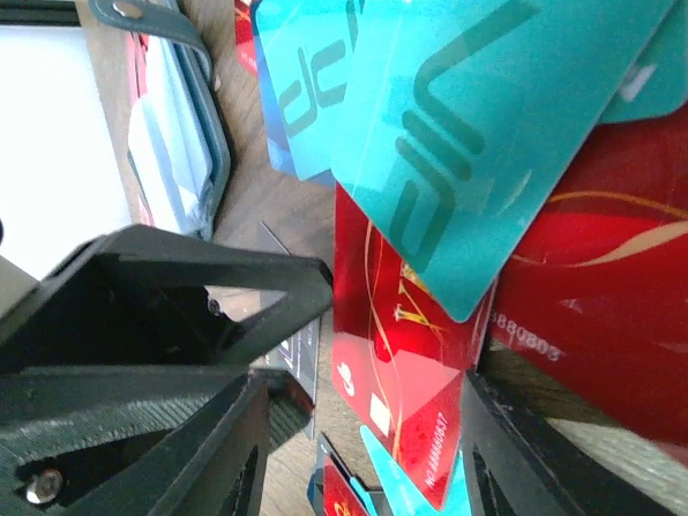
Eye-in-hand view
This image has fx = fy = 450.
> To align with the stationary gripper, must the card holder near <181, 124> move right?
Yes
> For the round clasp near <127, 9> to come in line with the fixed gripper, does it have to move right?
Yes
